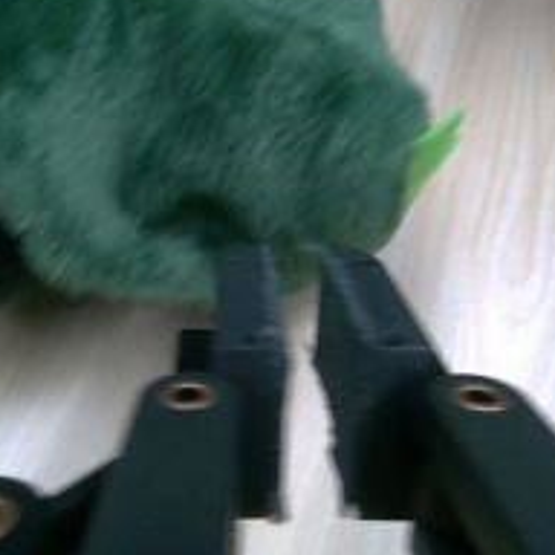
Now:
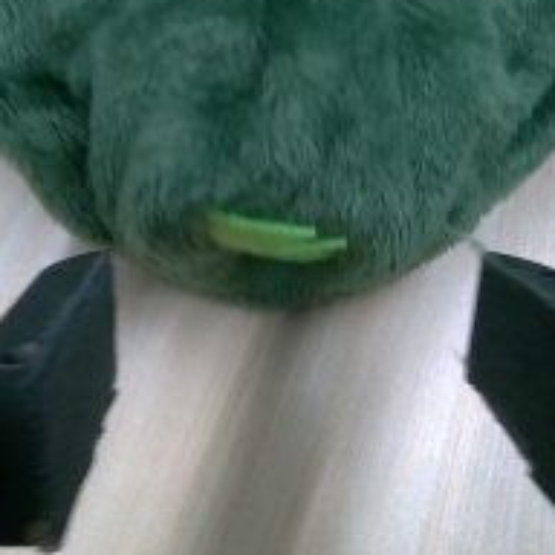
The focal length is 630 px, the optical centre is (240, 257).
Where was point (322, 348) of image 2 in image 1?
hidden
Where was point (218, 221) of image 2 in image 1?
moved
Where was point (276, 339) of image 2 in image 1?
hidden
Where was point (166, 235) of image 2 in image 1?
moved
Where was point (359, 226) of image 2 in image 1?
moved
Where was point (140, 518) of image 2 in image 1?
out of view
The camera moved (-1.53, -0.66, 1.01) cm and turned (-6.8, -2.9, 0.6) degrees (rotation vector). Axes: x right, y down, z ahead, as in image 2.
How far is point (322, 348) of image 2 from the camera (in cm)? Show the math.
Match in image 1: hidden, so can't triangulate
Depth by eye ≈ 15.9 cm
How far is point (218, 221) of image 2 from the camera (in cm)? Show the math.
Match in image 1: it moved, so can't triangulate
Depth by eye ≈ 9.8 cm
